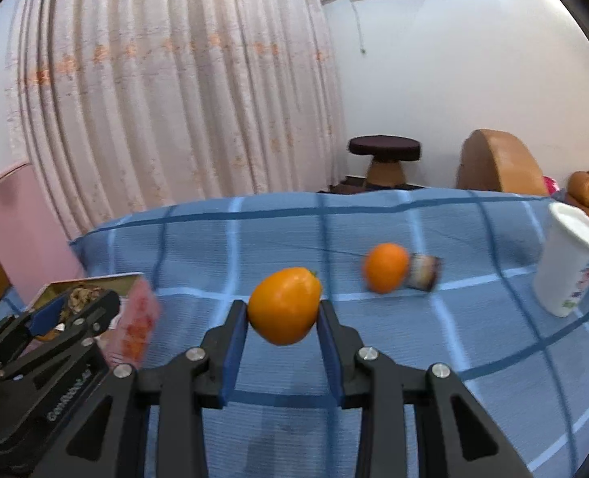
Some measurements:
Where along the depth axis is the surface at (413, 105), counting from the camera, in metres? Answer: 1.890
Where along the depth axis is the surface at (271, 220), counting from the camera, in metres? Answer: 0.287
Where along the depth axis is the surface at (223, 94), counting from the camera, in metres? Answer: 1.102
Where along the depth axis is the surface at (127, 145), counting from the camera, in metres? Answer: 0.803
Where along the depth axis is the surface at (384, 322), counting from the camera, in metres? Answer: 0.201
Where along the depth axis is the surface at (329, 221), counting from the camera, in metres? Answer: 0.276
